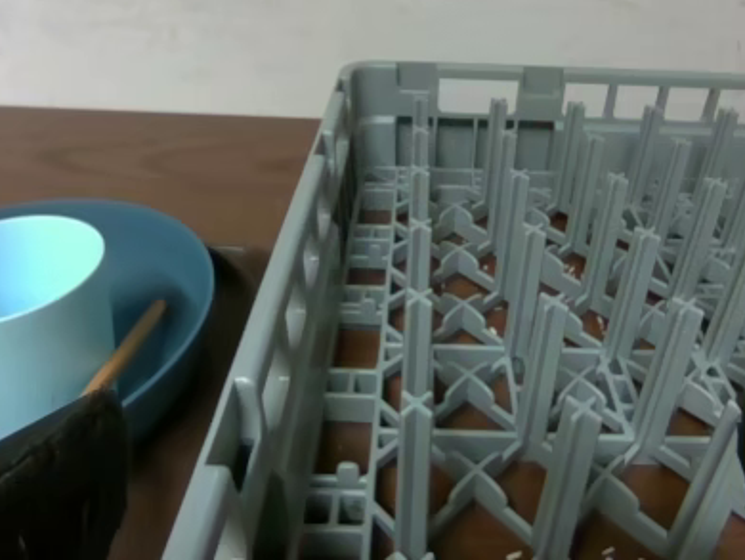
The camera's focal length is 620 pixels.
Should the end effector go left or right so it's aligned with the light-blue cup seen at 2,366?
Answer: left
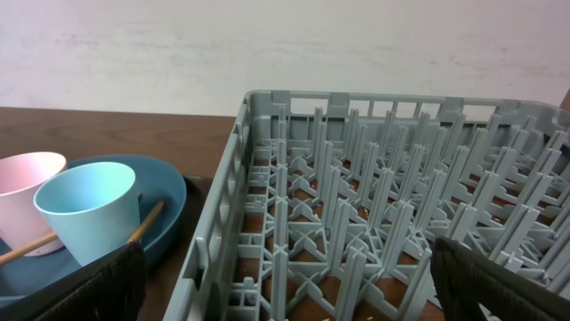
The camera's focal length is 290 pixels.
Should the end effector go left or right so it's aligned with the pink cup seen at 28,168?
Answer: left
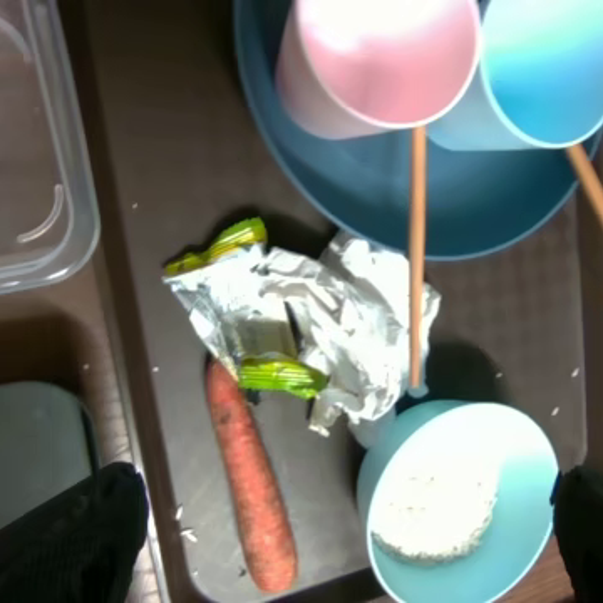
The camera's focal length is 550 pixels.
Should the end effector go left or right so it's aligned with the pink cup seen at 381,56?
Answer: right
